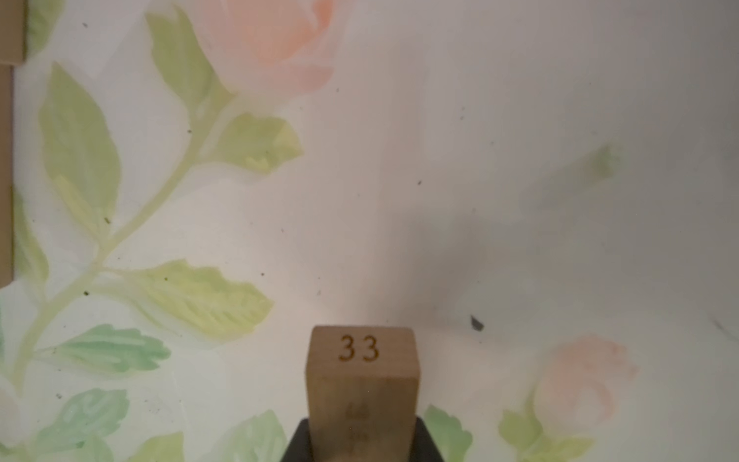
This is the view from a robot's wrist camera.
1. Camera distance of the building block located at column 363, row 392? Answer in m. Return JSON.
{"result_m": 0.084}
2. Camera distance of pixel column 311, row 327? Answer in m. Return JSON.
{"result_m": 0.128}
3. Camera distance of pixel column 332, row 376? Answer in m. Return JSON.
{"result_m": 0.081}
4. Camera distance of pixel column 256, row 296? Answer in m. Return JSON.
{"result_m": 0.124}
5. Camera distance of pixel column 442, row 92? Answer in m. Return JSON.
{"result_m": 0.101}
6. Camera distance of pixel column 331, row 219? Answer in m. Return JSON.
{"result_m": 0.114}
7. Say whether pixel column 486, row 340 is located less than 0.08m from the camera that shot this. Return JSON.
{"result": false}
